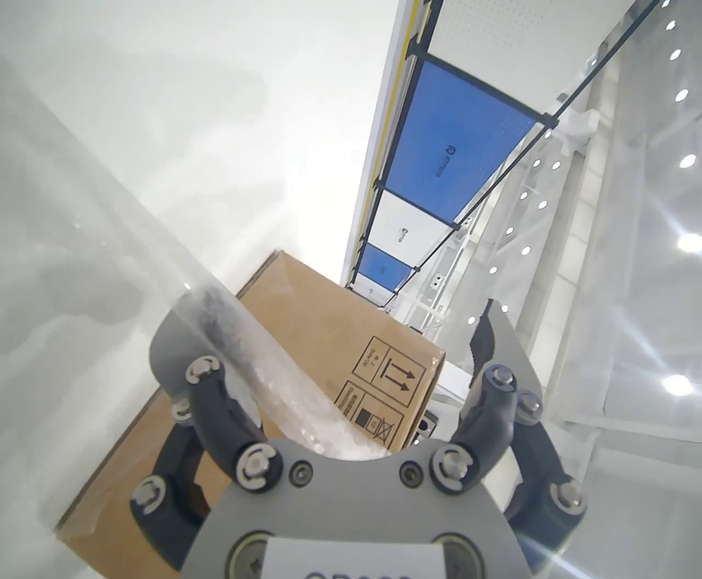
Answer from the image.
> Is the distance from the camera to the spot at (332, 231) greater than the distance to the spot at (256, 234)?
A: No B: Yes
B: Yes
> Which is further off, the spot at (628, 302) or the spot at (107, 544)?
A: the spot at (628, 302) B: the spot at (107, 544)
A: the spot at (628, 302)
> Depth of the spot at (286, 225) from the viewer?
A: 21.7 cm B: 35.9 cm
A: 21.7 cm
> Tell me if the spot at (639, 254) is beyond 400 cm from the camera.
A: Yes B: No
A: Yes
